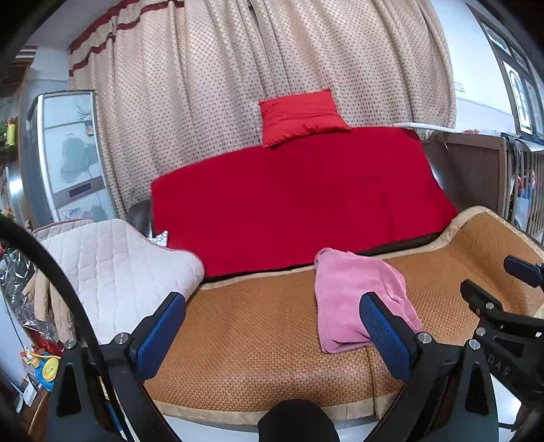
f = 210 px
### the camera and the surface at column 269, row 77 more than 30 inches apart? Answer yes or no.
yes

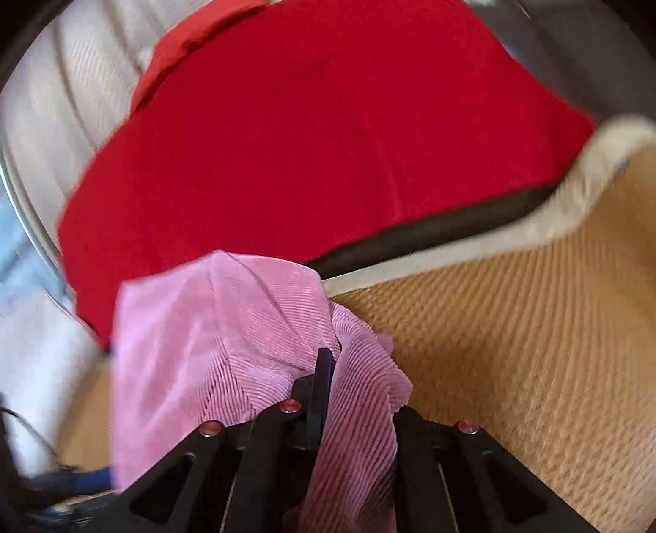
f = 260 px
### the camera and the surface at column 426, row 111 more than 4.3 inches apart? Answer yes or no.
yes

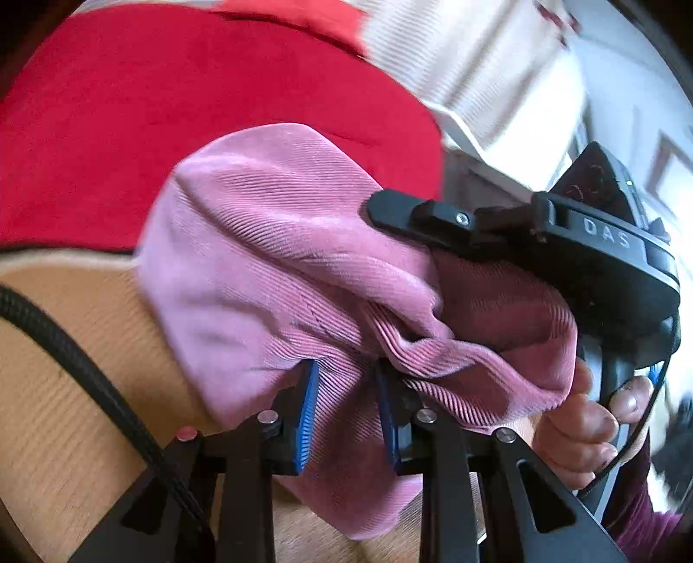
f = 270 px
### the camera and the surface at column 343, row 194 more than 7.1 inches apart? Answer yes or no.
no

